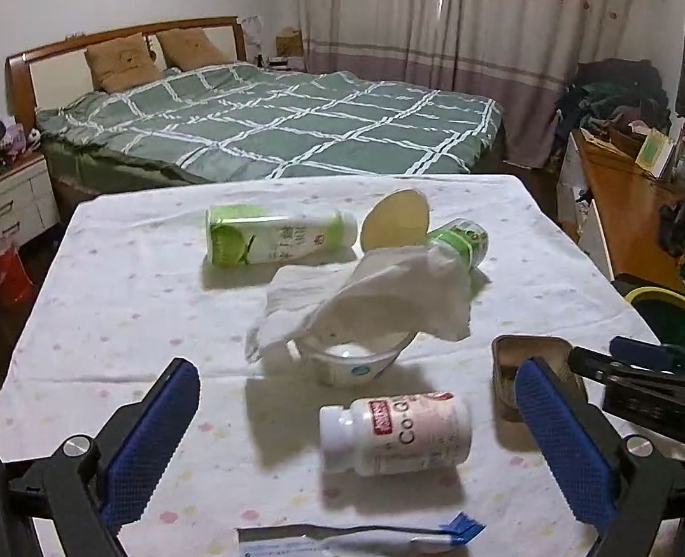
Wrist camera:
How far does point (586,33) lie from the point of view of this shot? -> It's about 210.4 centimetres away.
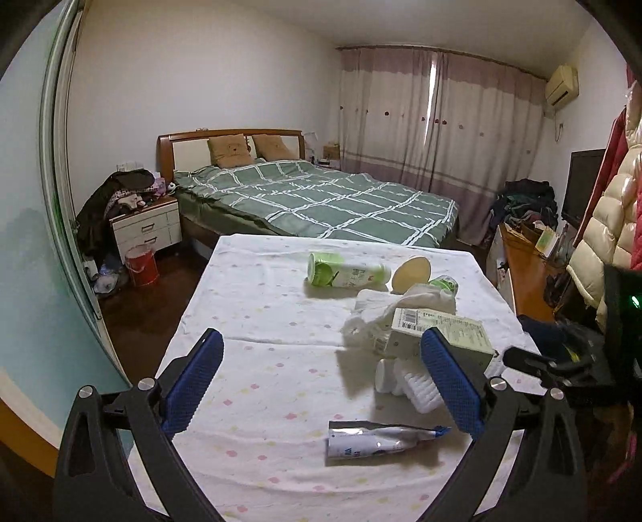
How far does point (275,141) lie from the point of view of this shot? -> It's about 255.0 centimetres away.
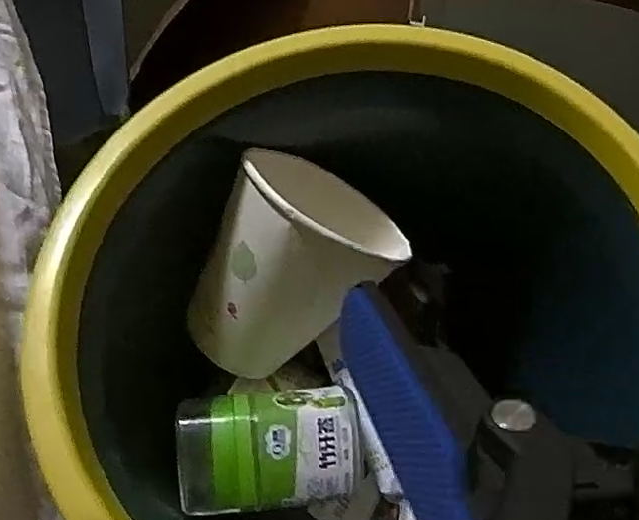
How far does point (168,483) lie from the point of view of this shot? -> It's about 23.0 centimetres away.
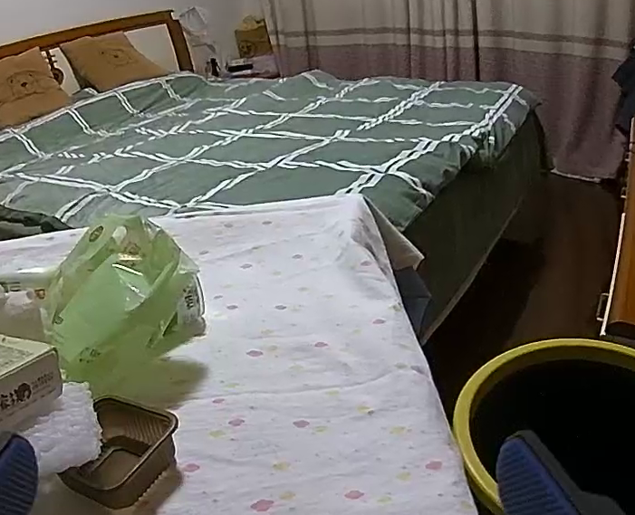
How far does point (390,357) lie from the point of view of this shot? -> It's about 39.0 centimetres away.
